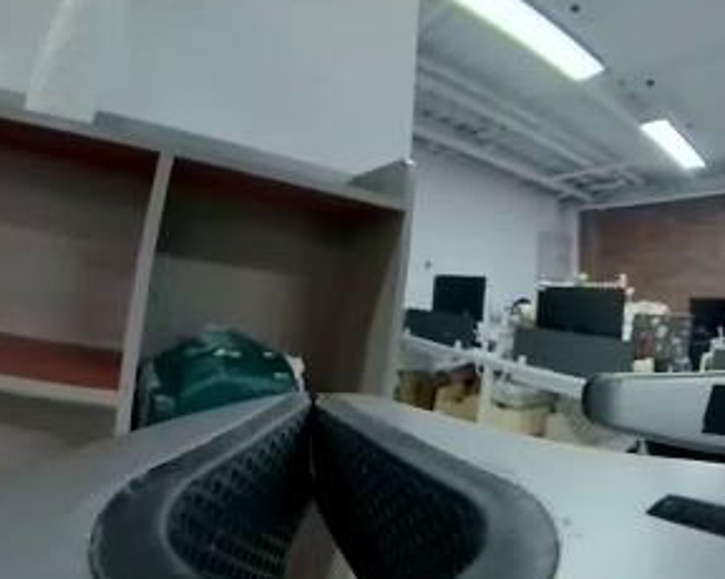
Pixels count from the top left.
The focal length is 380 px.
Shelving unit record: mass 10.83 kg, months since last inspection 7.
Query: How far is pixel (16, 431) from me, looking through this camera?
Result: approximately 0.314 m
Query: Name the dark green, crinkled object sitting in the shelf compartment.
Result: A plastic bag or package
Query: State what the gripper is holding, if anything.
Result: The gripper does not appear to be holding anything.
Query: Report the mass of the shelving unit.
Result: The shelving unit has a mass of 10.83 kg.
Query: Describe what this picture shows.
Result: A gripper with dark textured fingers is in front of a shelving unit with a green crinkled item in it, with office desks, monitors and boxes in the background.
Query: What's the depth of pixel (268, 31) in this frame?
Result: approximately 0.427 m
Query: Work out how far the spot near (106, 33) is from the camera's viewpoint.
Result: approximately 0.253 m
